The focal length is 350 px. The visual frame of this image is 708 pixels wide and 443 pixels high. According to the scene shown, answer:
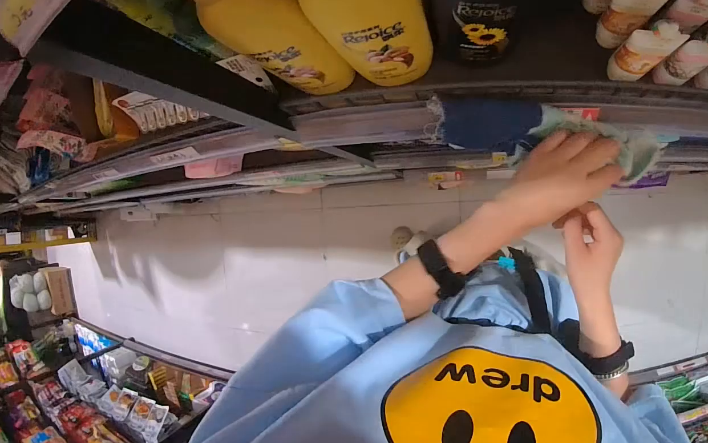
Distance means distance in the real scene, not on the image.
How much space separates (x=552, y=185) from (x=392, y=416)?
245 millimetres

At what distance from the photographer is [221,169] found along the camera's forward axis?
0.707 m

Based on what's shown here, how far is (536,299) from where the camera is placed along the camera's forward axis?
1.427 feet

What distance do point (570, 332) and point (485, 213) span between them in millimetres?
201

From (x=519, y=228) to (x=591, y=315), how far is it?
0.421ft

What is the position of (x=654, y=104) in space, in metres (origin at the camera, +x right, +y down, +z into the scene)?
(0.296, -0.121, 0.244)

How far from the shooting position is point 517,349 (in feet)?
0.976

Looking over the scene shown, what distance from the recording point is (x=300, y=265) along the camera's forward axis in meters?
1.595

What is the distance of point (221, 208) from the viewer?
5.335ft

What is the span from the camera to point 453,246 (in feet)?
1.125

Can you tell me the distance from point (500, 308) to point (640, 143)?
26.5 centimetres

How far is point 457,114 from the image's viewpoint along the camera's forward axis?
0.319 meters

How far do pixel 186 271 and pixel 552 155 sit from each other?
77.66 inches

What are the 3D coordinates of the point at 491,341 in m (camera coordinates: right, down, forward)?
(0.132, 0.122, 0.319)

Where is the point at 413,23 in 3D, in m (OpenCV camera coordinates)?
(0.034, -0.136, 0.213)

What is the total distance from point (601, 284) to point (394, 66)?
0.296 meters

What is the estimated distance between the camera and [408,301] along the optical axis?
0.345 meters

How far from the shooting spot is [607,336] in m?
0.293
